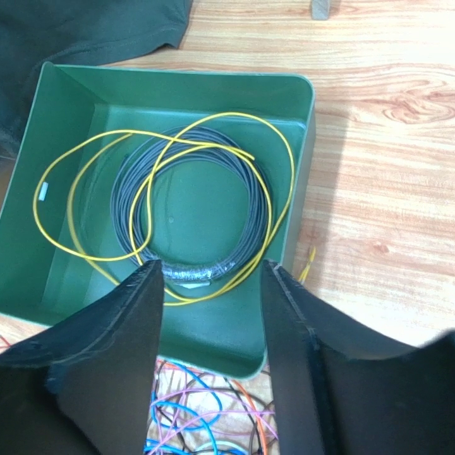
Tell me how far into the scene the green tray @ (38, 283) sits, measured from the camera. I need it in inches. Round it. Digits only.

13

Determine the axial distance between the fingertips and the grey coil. I need it in inches. Round it. Digits only.

6

L/R offset to the grey coil from the tips (inches)? Round it. Digits only. Count left as positive.

+2

Estimate the left/right move needed to align the gripper with the green tray. I need it in inches. Round it. Digits only. Count left as positive.

+5

